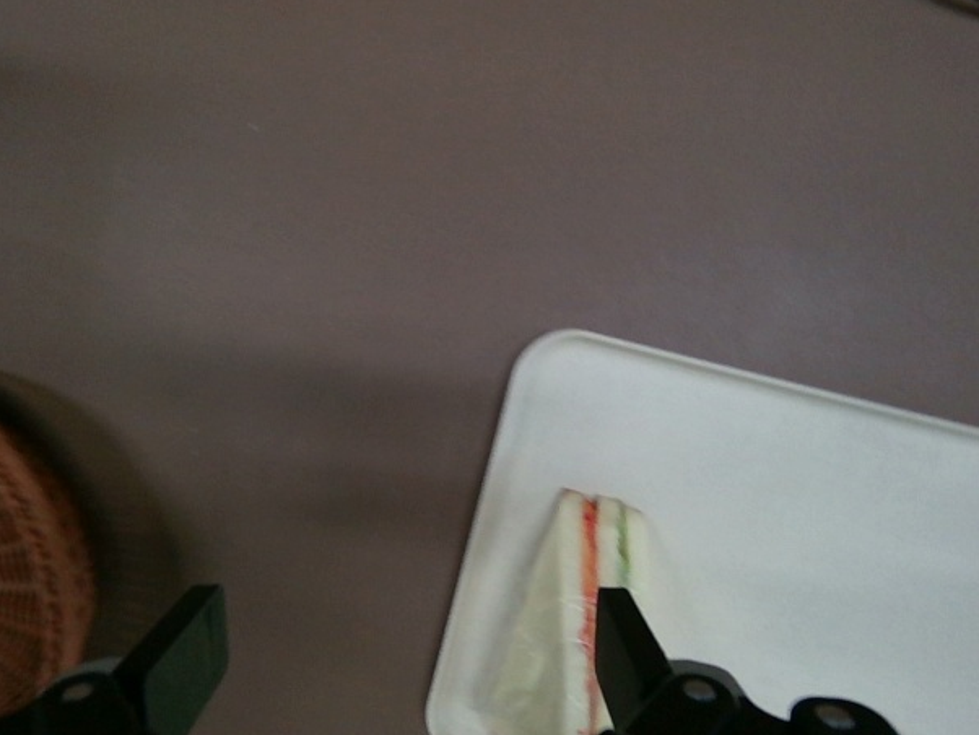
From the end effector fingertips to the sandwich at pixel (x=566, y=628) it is 20.1 centimetres.
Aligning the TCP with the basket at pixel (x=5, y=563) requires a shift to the left.
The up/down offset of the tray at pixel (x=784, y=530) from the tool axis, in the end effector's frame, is 5.5 centimetres down.
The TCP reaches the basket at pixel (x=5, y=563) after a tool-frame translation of 26.8 centimetres to the left, 8.9 centimetres down and 21.2 centimetres forward.
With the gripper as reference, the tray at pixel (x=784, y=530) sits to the right.
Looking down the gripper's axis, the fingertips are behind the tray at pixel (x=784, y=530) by 17.7 centimetres.
